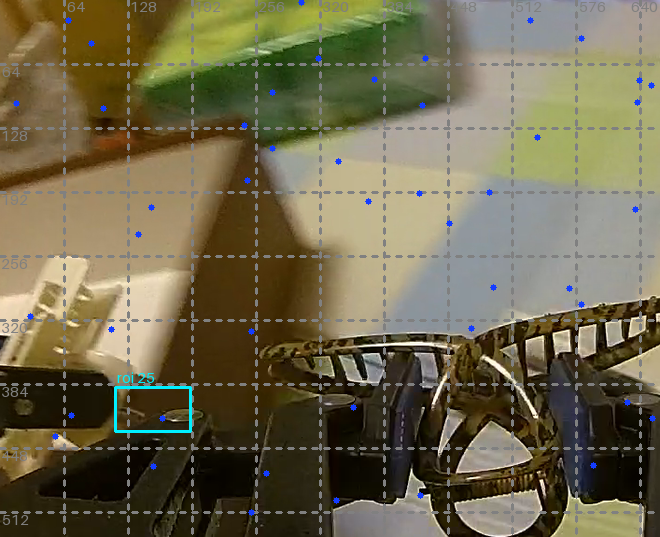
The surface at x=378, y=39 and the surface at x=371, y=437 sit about 48 cm from each other.
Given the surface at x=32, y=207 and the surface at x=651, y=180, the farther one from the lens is the surface at x=32, y=207.
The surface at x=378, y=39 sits 54 cm from the camera.
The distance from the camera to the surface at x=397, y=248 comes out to 47 cm.
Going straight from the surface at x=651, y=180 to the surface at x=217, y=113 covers 36 cm.
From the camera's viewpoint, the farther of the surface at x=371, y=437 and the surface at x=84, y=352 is the surface at x=84, y=352.
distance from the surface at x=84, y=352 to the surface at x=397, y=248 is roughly 28 cm
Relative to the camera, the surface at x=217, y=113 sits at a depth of 60 cm.
